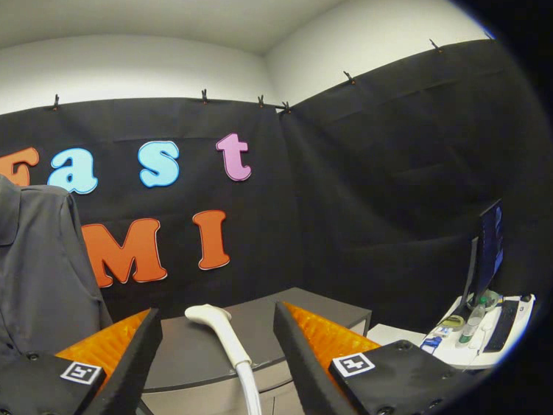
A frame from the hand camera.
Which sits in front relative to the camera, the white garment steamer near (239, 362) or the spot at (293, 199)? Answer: The white garment steamer near (239, 362)
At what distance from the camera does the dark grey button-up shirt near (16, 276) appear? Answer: 21.7cm
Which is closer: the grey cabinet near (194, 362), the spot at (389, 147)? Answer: The grey cabinet near (194, 362)
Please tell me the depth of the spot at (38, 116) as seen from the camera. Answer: 73.0cm
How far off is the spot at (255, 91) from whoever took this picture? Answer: 207.9cm
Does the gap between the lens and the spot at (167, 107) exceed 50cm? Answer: Yes
